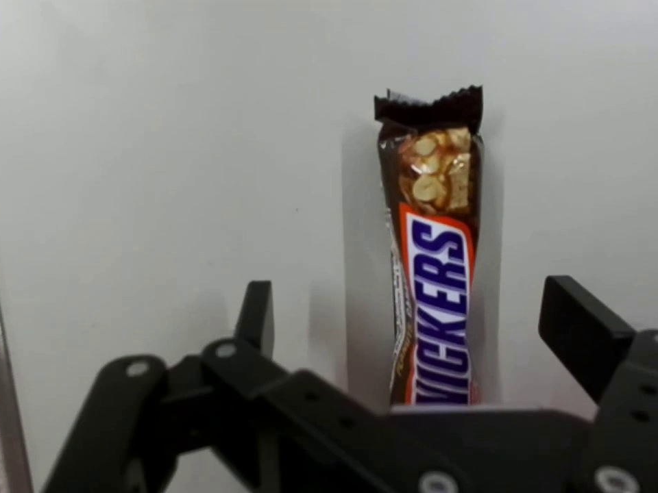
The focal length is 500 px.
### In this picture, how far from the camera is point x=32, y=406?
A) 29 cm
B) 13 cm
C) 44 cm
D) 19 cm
D

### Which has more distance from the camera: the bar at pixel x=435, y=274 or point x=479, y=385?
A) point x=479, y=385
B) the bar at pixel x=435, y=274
A

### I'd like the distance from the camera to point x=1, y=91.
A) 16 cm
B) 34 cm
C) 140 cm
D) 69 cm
A

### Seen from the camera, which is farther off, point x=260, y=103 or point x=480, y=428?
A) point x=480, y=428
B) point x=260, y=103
B

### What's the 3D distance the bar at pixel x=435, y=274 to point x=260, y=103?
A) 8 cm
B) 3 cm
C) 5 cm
A

